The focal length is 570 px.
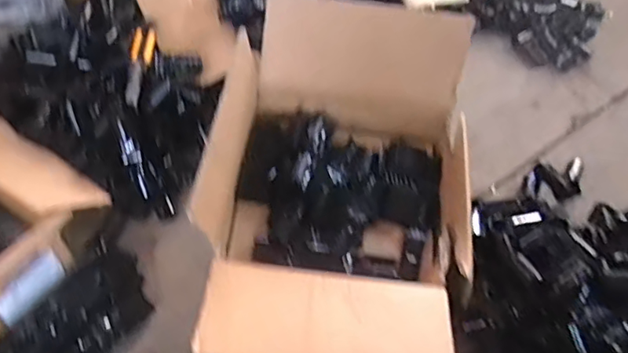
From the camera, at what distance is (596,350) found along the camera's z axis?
28.13 inches

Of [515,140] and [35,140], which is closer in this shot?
[35,140]

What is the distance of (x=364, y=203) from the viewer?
84.8 cm

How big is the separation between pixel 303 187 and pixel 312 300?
0.646 ft

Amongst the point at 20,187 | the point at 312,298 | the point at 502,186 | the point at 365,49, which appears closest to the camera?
the point at 312,298

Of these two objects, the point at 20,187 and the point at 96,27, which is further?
the point at 96,27

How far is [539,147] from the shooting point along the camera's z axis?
3.469ft

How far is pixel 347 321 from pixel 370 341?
0.034m

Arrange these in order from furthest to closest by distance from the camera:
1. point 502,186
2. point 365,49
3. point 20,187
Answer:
point 502,186, point 365,49, point 20,187

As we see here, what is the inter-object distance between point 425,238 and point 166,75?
0.493 meters

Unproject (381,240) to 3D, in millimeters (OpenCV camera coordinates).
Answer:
(98, 94, 847)

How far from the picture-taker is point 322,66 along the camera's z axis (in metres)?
0.885

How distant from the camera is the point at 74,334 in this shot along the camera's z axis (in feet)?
2.434

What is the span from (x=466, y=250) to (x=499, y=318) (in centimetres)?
9.7

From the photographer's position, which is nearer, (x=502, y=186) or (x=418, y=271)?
(x=418, y=271)

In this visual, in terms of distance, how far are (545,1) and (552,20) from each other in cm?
12.9

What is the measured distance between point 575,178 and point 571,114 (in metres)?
0.198

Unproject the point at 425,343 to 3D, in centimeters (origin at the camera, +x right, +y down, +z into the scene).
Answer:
(12.9, 19.5, 67.4)

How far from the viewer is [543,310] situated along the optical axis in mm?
743

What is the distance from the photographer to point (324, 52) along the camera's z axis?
2.860 ft

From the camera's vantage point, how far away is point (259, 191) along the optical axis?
2.825 ft

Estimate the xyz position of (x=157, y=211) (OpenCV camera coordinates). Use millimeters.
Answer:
(-251, 56, 892)

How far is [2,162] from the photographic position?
83.2 cm
